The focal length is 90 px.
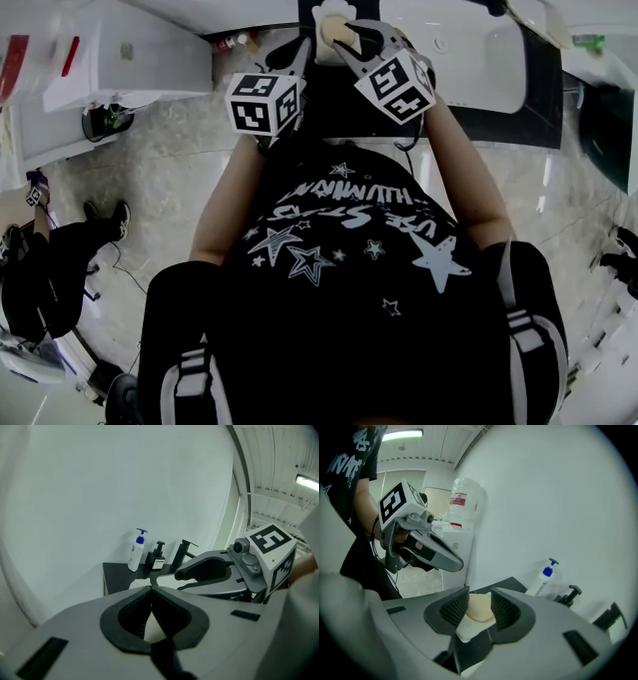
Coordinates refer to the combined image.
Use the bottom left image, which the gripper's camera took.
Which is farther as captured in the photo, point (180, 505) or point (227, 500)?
point (227, 500)

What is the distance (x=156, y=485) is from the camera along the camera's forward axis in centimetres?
33.3

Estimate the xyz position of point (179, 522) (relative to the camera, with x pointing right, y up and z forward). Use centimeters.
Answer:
(11.7, 17.1, 50.5)

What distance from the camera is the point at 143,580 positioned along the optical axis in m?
0.239

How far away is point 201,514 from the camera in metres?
0.608

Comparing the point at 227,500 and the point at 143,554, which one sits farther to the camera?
the point at 227,500

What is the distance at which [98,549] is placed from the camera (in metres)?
0.308

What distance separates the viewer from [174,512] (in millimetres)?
453

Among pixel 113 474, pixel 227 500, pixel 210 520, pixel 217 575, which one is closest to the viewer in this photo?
pixel 217 575

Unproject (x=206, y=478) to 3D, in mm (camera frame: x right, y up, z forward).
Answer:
(350, 520, 490)

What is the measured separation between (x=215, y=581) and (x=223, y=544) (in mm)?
2199

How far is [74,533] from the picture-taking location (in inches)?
9.21

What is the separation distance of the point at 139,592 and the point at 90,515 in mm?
313

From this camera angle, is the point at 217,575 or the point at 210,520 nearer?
the point at 217,575

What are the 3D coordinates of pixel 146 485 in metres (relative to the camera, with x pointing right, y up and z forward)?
(-0.049, 0.276, 0.309)

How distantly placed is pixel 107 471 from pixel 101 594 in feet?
1.834

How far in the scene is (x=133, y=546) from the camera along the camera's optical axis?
345 millimetres

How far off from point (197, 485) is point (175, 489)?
0.686 feet

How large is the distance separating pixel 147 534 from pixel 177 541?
0.222 m

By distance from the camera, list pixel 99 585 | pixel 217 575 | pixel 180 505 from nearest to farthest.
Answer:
pixel 217 575 < pixel 99 585 < pixel 180 505

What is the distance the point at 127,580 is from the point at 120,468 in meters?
0.407

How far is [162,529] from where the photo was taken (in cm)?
45.5

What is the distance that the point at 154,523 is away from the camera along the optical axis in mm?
414
